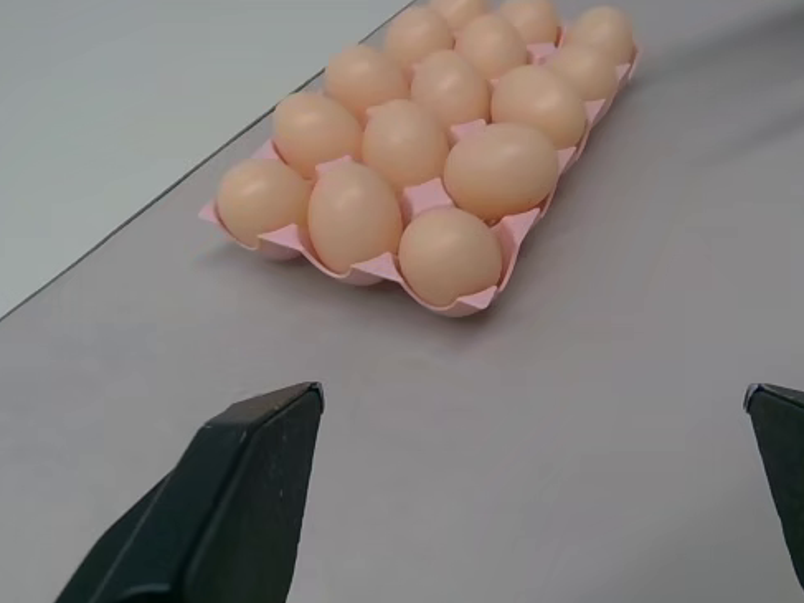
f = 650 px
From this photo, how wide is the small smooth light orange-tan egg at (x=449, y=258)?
about 39mm
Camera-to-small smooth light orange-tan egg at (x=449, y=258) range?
about 244mm
